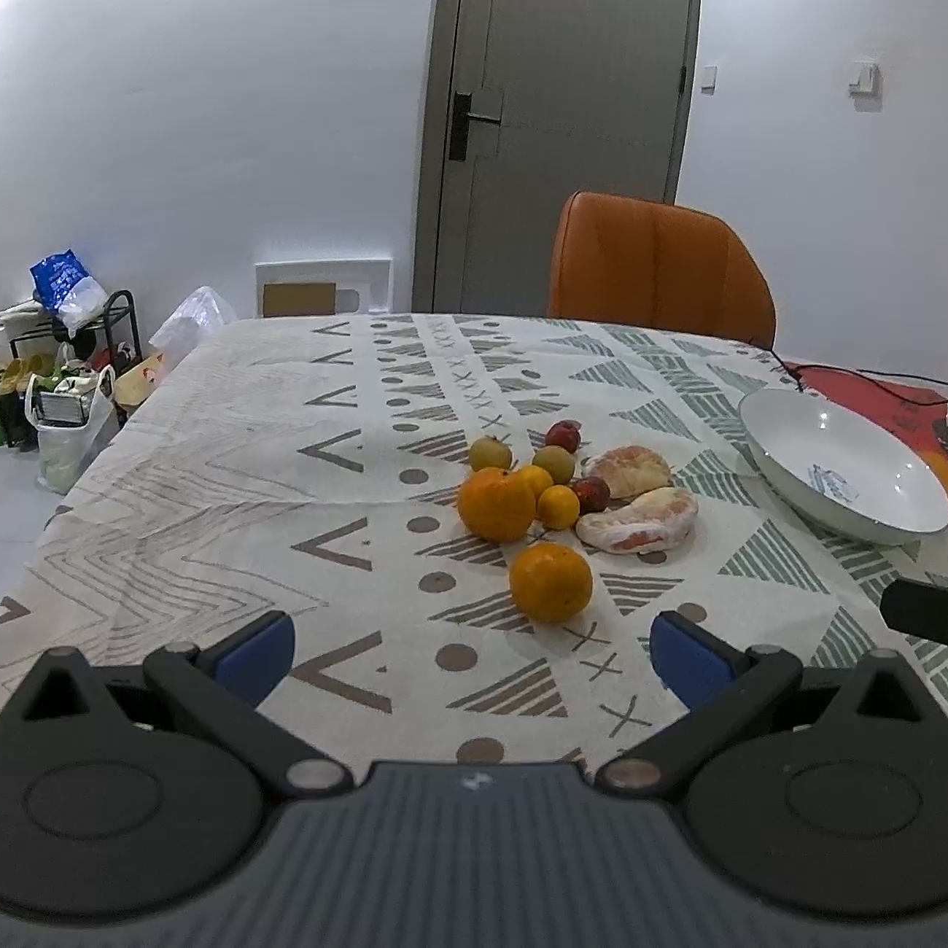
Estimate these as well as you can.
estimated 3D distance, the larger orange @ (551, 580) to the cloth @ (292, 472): 7 inches
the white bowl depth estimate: 16 inches
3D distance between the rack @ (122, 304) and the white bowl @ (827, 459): 78 inches
